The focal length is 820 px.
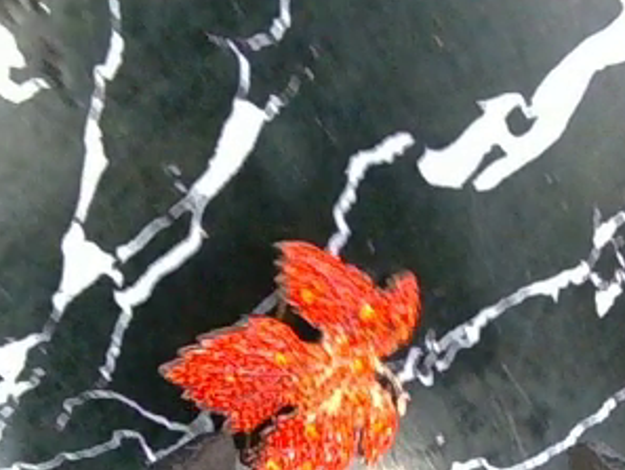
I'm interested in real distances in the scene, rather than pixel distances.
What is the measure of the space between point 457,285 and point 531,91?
3.8 cm

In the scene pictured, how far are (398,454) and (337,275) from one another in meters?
0.040

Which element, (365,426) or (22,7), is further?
(365,426)

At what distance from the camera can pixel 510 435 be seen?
16.5 centimetres

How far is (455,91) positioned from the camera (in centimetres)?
14.9

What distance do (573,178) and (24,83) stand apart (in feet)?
0.319

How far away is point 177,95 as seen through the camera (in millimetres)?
138

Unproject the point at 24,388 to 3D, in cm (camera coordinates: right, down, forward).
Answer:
(-4.8, 2.6, 14.1)

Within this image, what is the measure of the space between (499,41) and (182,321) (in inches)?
2.94

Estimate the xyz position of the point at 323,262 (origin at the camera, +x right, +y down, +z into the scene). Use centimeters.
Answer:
(0.2, 0.5, 14.8)

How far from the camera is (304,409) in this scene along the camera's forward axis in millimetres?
150

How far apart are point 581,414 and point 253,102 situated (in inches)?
3.70

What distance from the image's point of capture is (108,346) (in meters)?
0.142

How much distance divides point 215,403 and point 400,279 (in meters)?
0.041

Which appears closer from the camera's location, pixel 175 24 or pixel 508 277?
pixel 175 24

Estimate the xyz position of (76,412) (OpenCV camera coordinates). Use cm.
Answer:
(-4.0, 3.1, 14.3)

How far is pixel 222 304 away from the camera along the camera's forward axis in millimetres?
146

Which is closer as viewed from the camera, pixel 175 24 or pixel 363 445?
pixel 175 24

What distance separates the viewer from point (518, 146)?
15.3cm

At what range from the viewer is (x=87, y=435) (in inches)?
5.69

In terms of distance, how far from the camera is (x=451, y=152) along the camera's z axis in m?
0.150
